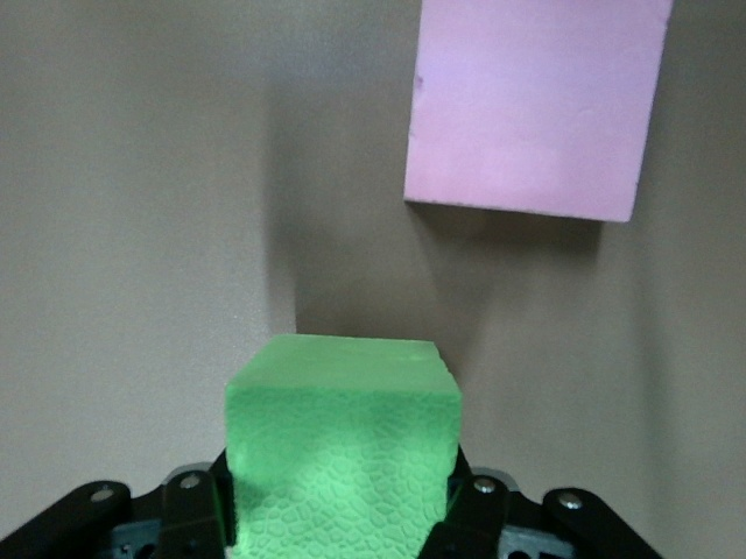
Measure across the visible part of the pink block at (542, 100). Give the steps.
Physical size ≈ 6.1 cm
Edge pixels: (414, 87), (650, 112)
Size in the image = √((650 − 414)² + (112 − 87)²) = 237 px
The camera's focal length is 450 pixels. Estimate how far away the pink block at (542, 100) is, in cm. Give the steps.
Depth = focal length × physical size / size in the image = 450 × 6.1 / 237 = 11.6 cm
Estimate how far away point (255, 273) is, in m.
0.183
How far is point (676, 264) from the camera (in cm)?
17.6
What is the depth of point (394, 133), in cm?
17.0
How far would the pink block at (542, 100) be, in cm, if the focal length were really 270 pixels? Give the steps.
Depth = focal length × physical size / size in the image = 270 × 6.1 / 237 = 6.9 cm
